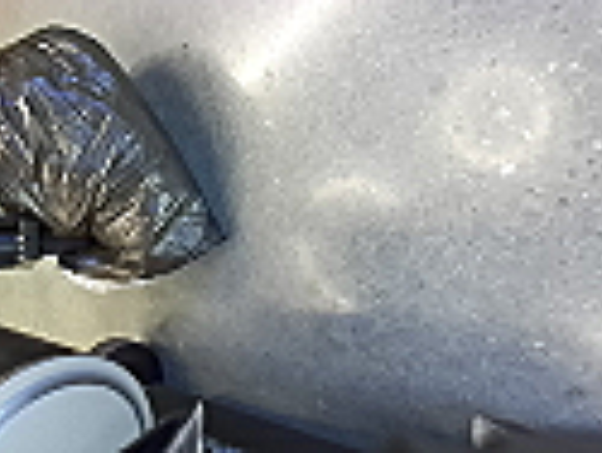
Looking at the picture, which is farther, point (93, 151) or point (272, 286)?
point (272, 286)

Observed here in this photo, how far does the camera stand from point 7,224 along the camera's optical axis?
49.1 cm

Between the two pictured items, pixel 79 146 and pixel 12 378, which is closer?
pixel 12 378

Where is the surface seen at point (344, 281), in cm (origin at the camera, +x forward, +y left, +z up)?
(47.9, -4.7, -6.1)

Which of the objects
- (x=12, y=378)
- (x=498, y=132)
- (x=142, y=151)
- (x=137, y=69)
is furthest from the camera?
(x=137, y=69)

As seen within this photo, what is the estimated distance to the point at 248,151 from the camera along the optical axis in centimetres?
52.3

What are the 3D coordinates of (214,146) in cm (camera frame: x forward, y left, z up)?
(55.2, 11.1, 10.2)

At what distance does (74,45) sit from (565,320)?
548mm

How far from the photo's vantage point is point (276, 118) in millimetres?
493

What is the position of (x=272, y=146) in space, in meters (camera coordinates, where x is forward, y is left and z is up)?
(0.503, 0.034, 0.092)

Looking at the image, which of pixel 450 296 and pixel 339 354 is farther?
pixel 339 354

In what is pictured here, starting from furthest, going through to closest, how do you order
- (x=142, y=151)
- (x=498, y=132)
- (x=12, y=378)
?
1. (x=142, y=151)
2. (x=498, y=132)
3. (x=12, y=378)

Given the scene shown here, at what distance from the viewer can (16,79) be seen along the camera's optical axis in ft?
1.474

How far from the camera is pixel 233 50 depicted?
51.1 centimetres

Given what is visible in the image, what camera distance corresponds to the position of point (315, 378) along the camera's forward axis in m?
0.524

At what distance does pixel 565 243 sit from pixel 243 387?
432 mm

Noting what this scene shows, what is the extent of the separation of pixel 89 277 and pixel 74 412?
293mm

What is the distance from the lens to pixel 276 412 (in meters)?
0.569

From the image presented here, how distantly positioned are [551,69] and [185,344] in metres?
0.567

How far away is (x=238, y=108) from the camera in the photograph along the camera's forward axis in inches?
20.50

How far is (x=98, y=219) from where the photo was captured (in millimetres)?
498

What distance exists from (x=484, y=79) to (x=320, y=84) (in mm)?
159

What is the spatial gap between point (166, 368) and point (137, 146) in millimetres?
387
